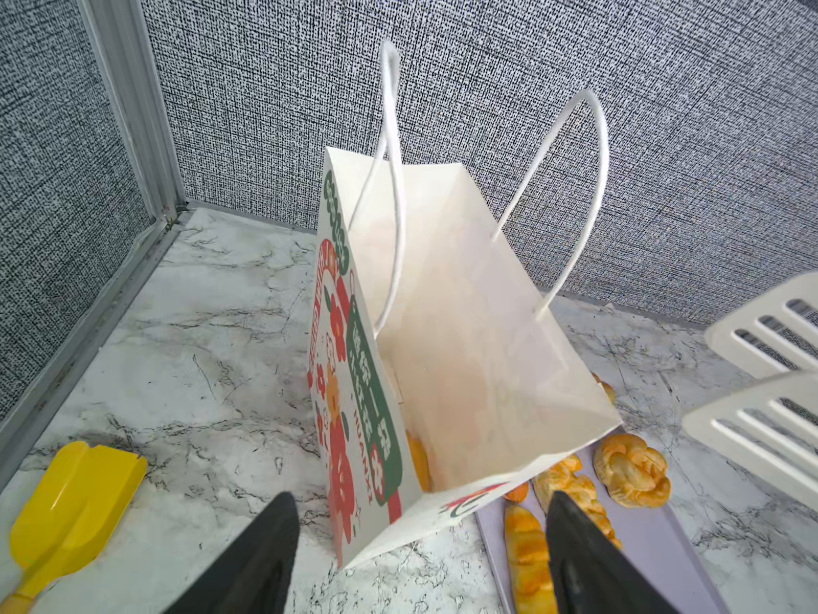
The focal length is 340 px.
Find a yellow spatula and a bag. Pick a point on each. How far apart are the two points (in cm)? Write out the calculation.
Yellow spatula: pixel (65, 523), depth ≈ 27.4 cm
Bag: pixel (512, 382), depth ≈ 23.6 cm
Gap in the image plane ≈ 36.6 cm
Depth gap = 27.4 - 23.6 = 3.8 cm
Straight-line distance = √(gap in the image plane² + depth gap²) = √(36.6² + 3.8²) = 36.8 cm
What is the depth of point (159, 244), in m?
0.495
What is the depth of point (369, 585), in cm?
31.7
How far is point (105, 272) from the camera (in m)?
0.460
